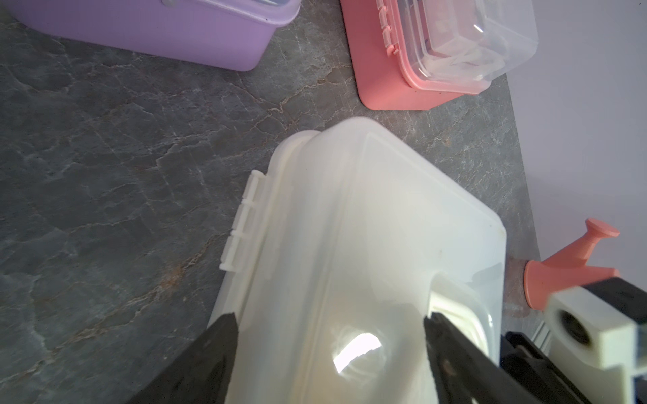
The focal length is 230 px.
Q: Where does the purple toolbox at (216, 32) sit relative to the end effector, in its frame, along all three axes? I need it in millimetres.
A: 69 to the left, 111 up, 109 forward
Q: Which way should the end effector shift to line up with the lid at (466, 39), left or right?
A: right
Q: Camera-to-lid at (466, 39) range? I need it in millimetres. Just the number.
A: 181
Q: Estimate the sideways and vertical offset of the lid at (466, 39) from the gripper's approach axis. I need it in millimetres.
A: 111 to the right, 113 up
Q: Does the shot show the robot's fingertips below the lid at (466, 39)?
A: yes
